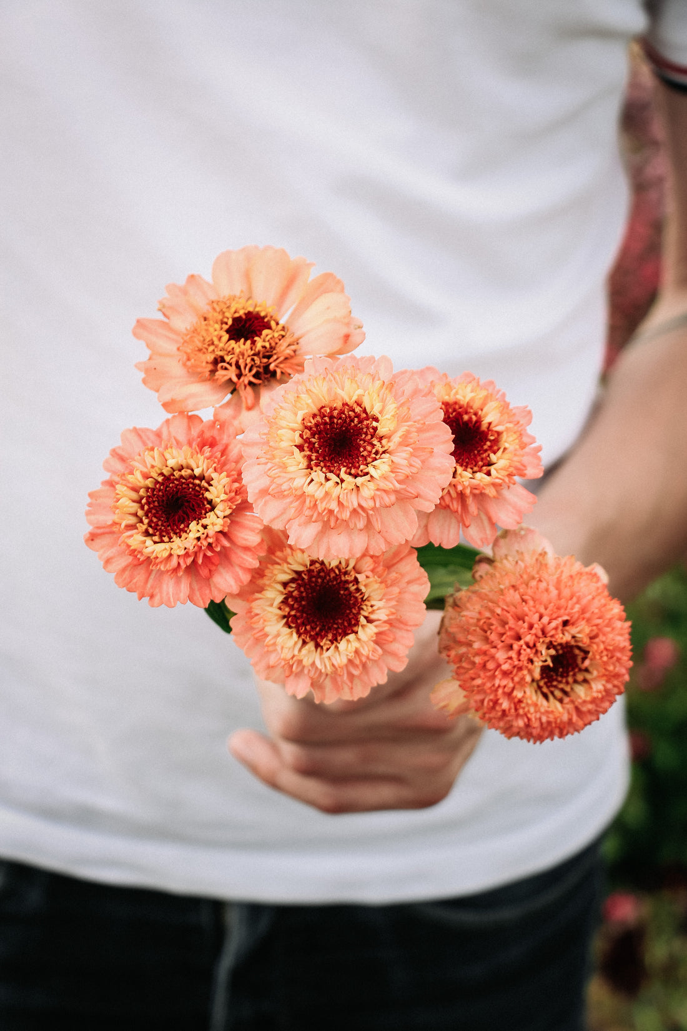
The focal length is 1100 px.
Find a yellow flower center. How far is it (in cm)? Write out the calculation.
Pixel: (173, 504)
Endpoints: (128, 545), (214, 464)
Size in pixels = √((214 − 128)² + (545 − 464)²) = 118 px
True size ≈ 3.7 cm
Distance = focal length × true size ÷ size in pixels = 1100 × 3.7 ÷ 118 = 34.5 cm
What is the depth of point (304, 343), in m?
0.370
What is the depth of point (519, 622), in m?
0.363
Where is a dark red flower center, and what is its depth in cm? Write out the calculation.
Pixel: (323, 603)
Endpoints: (317, 645), (330, 566)
Size in pixels = √((330 − 317)² + (645 − 566)²) = 80 px
True size ≈ 2.6 cm
Distance = focal length × true size ÷ size in pixels = 1100 × 2.6 ÷ 80 = 35.8 cm
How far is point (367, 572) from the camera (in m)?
0.351
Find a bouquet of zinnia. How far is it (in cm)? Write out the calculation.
Pixel: (349, 506)
Endpoints: (135, 333), (609, 704)
Size in pixels = √((609 − 135)² + (704 − 333)²) = 602 px
True size ≈ 19.7 cm
Distance = focal length × true size ÷ size in pixels = 1100 × 19.7 ÷ 602 = 36.0 cm
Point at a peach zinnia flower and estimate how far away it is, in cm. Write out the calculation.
Pixel: (243, 329)
Endpoints: (138, 368), (342, 290)
Size in pixels = √((342 − 138)² + (368 − 290)²) = 218 px
True size ≈ 7.4 cm
Distance = focal length × true size ÷ size in pixels = 1100 × 7.4 ÷ 218 = 37.3 cm
